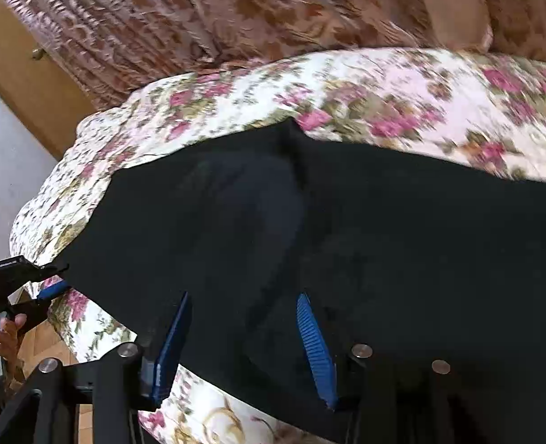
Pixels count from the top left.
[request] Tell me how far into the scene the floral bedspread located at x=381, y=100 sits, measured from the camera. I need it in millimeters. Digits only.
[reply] 292
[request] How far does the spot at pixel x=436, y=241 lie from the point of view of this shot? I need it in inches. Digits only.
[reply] 6.6
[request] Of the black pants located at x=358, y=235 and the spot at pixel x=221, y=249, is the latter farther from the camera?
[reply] yes
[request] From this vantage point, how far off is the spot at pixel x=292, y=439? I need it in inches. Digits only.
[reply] 5.0
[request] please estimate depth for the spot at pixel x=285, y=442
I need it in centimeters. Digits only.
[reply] 12.6
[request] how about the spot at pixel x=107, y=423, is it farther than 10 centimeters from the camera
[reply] no
